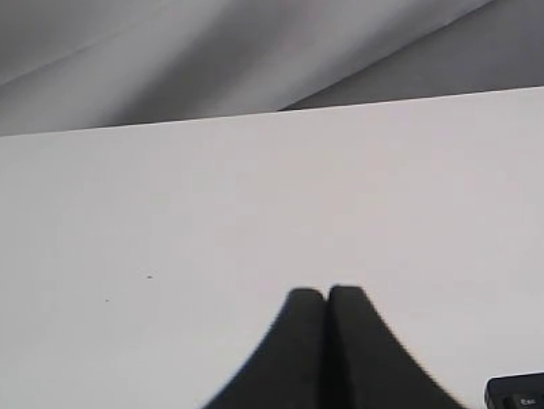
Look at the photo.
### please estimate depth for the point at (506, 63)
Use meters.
0.93m

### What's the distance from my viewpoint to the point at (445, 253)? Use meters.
0.45m

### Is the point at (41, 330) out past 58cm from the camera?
No

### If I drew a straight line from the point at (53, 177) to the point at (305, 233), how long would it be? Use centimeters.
21cm

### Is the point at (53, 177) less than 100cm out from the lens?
Yes

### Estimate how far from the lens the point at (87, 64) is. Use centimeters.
81cm

